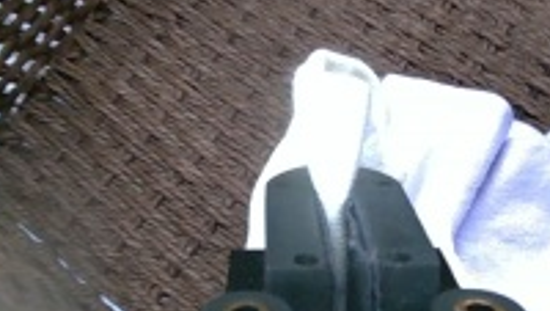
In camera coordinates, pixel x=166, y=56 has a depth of 11 inches.
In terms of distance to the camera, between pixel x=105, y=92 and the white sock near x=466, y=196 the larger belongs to pixel x=105, y=92.
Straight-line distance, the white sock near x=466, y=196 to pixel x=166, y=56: 6 inches.
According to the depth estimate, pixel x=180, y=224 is 10 inches from the camera.
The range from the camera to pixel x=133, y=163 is 11 inches.
